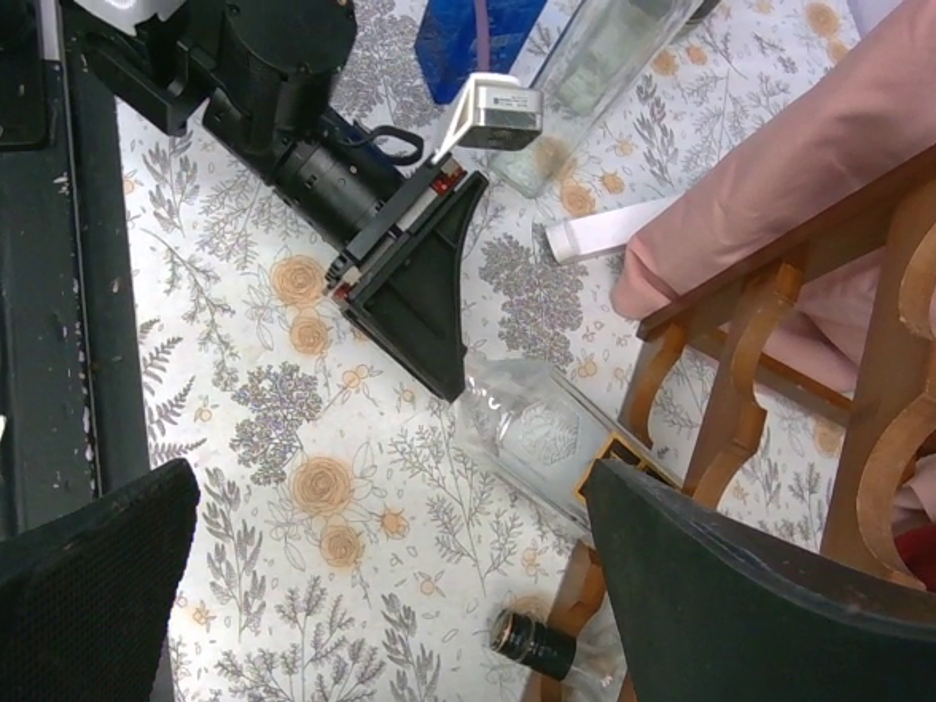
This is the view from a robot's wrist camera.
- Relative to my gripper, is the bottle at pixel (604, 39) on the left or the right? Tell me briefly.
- Hmm, right.
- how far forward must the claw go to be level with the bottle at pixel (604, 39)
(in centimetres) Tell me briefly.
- The bottle at pixel (604, 39) is 34.7 cm ahead.
